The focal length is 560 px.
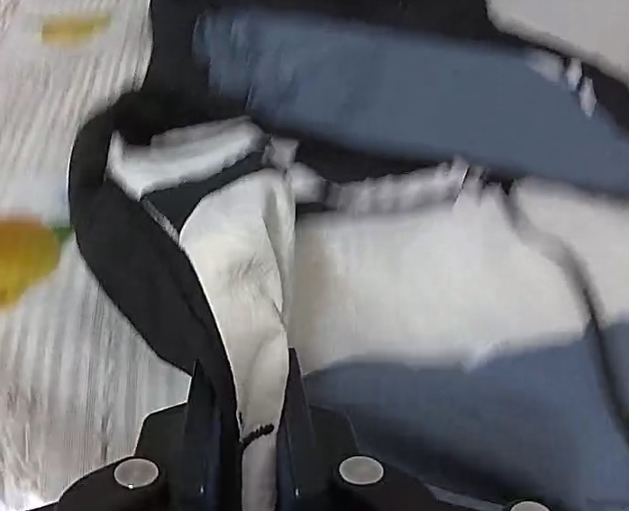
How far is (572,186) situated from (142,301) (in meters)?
0.320

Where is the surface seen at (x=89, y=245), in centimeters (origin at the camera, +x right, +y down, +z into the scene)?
(-9.2, -0.3, 21.6)

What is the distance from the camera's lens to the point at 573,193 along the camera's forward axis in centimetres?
37.4

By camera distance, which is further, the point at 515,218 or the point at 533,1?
the point at 533,1

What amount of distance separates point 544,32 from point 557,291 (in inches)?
21.52

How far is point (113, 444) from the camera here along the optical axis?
183mm

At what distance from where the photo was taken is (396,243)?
0.972 ft

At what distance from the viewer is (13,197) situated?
24.8 cm

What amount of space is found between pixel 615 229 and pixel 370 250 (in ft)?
0.634

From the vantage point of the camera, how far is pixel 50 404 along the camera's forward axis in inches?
7.26

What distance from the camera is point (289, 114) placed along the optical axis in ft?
1.156

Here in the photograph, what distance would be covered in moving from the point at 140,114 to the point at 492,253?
218 mm

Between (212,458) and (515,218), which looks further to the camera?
(515,218)

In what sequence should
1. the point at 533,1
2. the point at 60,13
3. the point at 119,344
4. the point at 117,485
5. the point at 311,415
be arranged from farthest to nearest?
1. the point at 533,1
2. the point at 60,13
3. the point at 119,344
4. the point at 311,415
5. the point at 117,485

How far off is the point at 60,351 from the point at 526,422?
0.203 metres

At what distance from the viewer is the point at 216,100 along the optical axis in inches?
13.05

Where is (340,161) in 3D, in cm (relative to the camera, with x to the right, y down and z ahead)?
(1.6, -5.6, 33.4)

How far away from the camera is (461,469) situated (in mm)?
210

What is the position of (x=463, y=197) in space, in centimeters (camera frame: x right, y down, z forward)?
(9.4, -3.5, 33.8)

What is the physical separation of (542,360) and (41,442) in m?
0.228

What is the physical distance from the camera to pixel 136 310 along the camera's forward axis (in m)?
0.203

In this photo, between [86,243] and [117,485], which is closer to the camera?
[117,485]

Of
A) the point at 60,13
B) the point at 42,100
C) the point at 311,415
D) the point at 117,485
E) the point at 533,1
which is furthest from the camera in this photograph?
the point at 533,1
